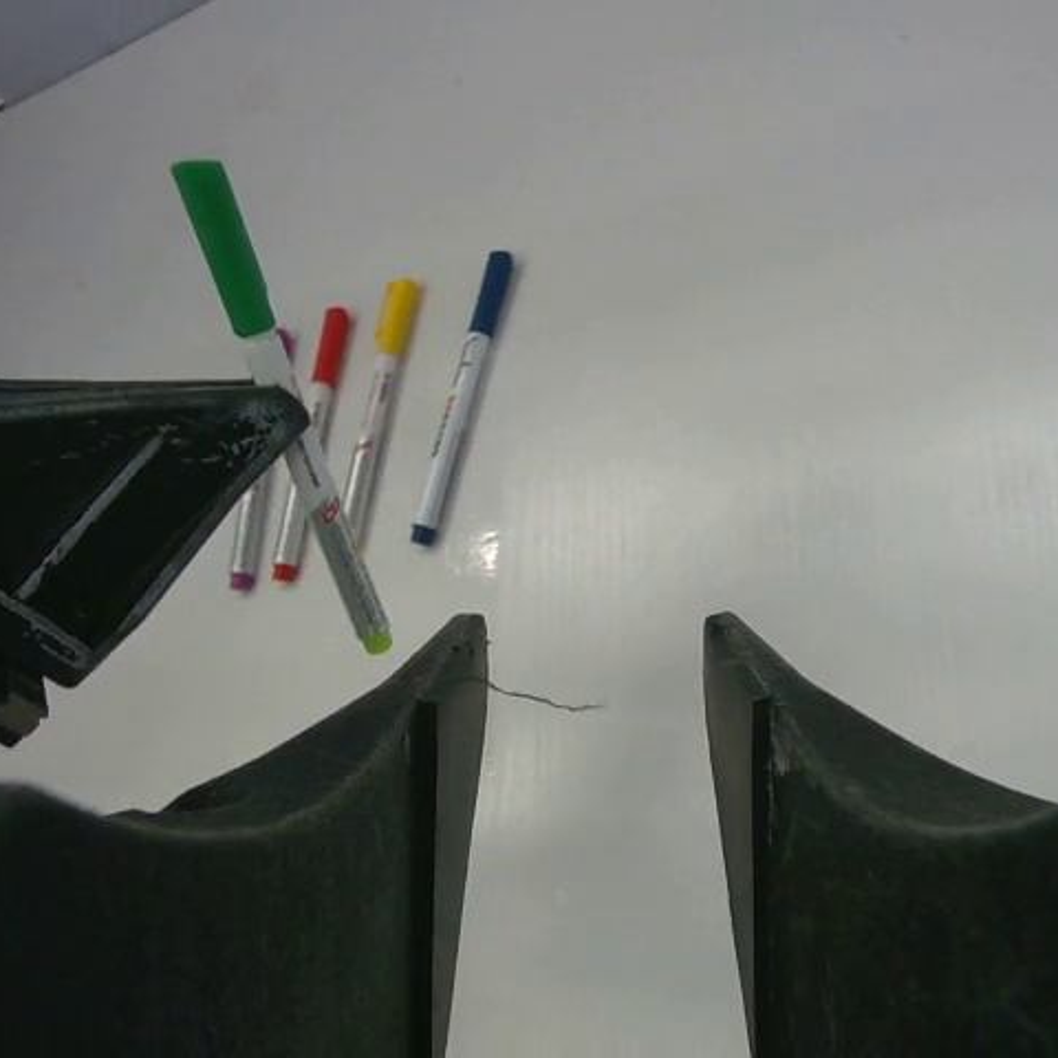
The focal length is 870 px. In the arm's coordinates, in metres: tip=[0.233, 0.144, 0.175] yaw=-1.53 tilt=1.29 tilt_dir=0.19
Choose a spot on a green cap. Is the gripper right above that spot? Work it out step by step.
Green cap: pixel (201, 181)
Spot straight below the gripper: (823, 743)
Gap right in the image ≈ -0.085 m
Gap up in the image ≈ 0.109 m
Image right, in the arm's axes = (cos(yaw), sin(yaw)) = (cos(-1.53), sin(-1.53)) = (0.041, -0.999)
Image up, in the arm's axes = (-sin(yaw), cos(yaw)) = (0.999, 0.041)
Move = gap right × image right + gap up × image up = -0.085 × (0.041, -0.999) + 0.109 × (0.999, 0.041) = (0.105, 0.089) m
New position = tip + move = (0.233, 0.144) + (0.105, 0.089) = (0.338, 0.233) m
Distance to move = √(0.105² + 0.089²) = 0.138 m
Lined up (within 0.02 m)? 0.138 ≥ 0.02, so no
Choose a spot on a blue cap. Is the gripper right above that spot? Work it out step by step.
Blue cap: pixel (501, 263)
Spot straight below the gripper: (823, 743)
Gap right in the image ≈ -0.123 m
Gap up in the image ≈ 0.223 m
Image right, in the arm's axes = (cos(yaw), sin(yaw)) = (cos(-1.53), sin(-1.53)) = (0.041, -0.999)
Image up, in the arm's axes = (-sin(yaw), cos(yaw)) = (0.999, 0.041)
Move = gap right × image right + gap up × image up = -0.123 × (0.041, -0.999) + 0.223 × (0.999, 0.041) = (0.218, 0.132) m
New position = tip + move = (0.233, 0.144) + (0.218, 0.132) = (0.451, 0.276) m
Distance to move = √(0.218² + 0.132²) = 0.255 m
Lined up (within 0.02 m)? 0.255 ≥ 0.02, so no
